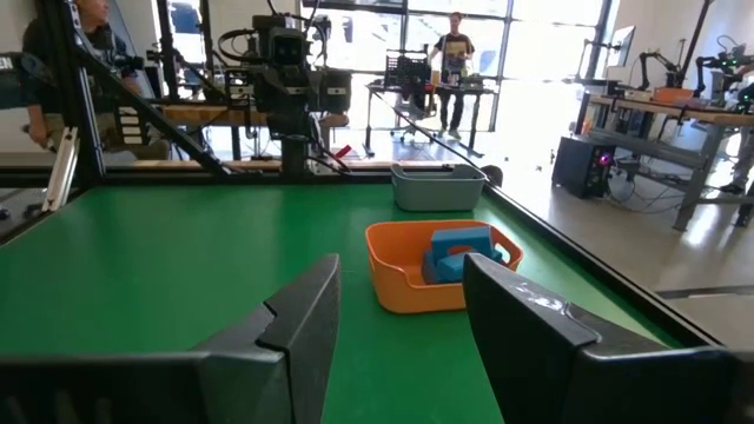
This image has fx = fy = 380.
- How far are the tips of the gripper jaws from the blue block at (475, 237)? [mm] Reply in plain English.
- Distance from the fingertips to the blue block at (475, 237): 291 millimeters.
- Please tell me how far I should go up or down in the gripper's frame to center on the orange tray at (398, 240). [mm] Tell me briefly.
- It's 132 millimeters down.
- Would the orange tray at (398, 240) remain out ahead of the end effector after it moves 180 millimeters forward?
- Yep.
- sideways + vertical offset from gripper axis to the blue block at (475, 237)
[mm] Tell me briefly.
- The gripper should go 90 millimeters right and 106 millimeters down.
